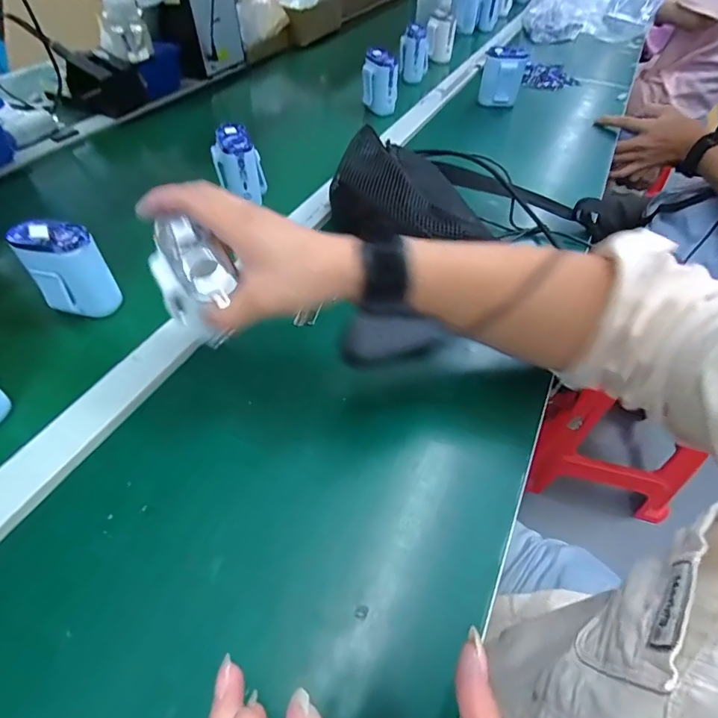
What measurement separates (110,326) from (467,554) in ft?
1.264

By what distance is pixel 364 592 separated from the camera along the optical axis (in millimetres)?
267

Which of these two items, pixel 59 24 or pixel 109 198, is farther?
pixel 59 24

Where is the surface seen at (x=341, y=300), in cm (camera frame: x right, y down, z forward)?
(-1.1, -3.8, 28.1)

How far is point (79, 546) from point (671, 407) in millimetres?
396

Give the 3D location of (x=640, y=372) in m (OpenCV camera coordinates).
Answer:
(0.187, 0.009, 0.288)

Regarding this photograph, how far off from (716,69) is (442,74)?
967 millimetres

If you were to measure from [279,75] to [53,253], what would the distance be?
0.882 metres

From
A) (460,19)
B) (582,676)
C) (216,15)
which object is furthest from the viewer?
(460,19)

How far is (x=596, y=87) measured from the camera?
34.24 inches

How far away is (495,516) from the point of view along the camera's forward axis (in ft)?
0.965

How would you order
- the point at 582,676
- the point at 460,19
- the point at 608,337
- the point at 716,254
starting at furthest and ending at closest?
the point at 460,19 > the point at 716,254 > the point at 608,337 > the point at 582,676

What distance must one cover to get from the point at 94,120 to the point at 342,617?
0.804m

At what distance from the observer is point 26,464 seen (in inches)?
12.67

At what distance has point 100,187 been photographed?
2.403 feet

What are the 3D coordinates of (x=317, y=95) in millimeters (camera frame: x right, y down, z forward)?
(-118, -748, 1232)

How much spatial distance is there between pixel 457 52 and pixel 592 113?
0.526 metres

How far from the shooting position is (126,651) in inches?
9.66

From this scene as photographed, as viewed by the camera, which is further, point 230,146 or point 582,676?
point 230,146

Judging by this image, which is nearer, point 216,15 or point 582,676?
point 582,676

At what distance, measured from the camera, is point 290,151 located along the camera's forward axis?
1.173 meters

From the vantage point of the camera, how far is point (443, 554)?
0.921 feet

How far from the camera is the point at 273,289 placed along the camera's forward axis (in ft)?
0.898
